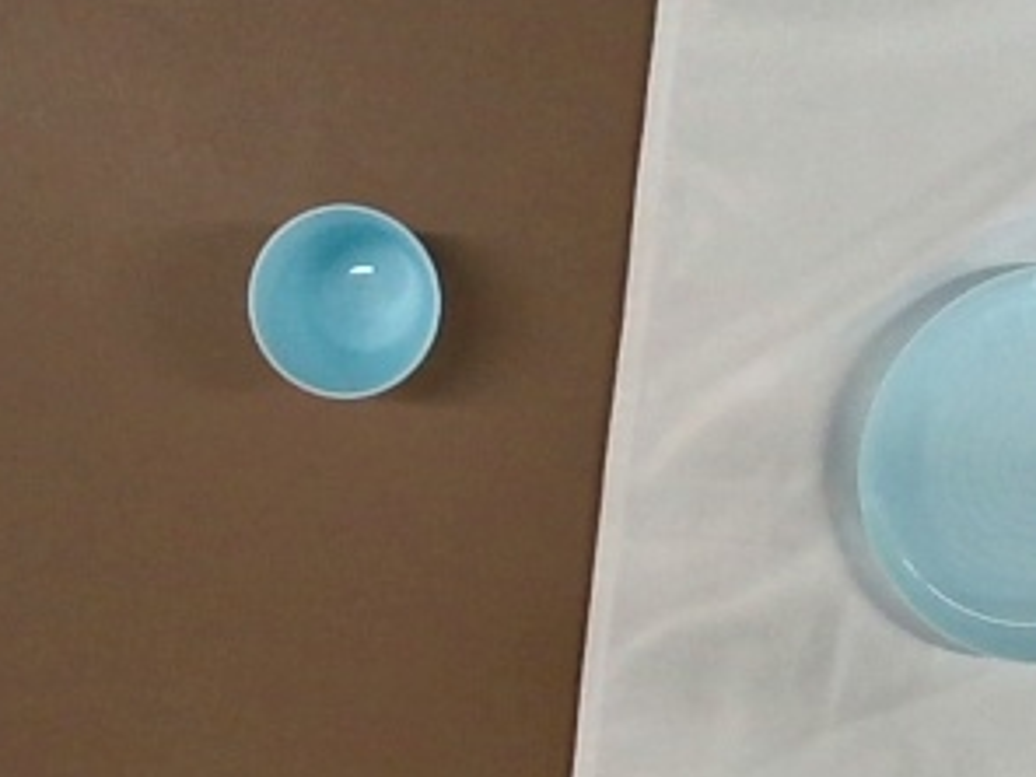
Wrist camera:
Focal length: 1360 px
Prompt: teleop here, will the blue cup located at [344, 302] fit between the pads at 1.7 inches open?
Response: Nope

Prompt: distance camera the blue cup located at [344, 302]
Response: Looking through the camera, the blue cup located at [344, 302] is about 24.2 inches away.

